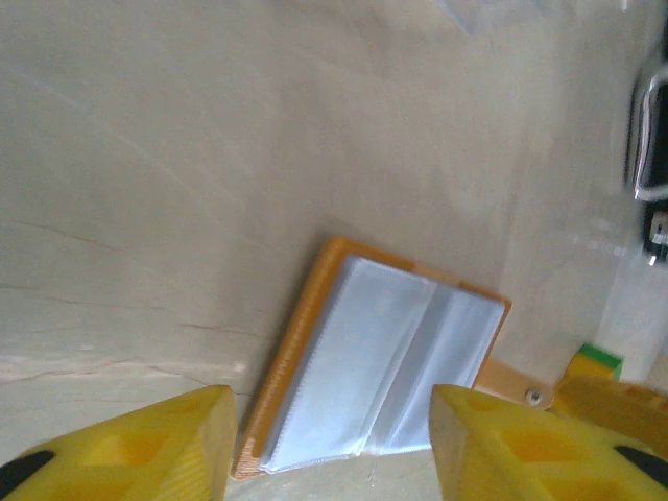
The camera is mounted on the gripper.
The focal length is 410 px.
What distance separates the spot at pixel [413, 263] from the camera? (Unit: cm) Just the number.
19.5
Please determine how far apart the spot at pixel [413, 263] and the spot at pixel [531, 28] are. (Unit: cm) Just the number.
12.5
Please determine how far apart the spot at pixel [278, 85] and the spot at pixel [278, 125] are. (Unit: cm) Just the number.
1.2
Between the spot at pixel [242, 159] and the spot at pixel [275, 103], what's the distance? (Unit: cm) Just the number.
2.0
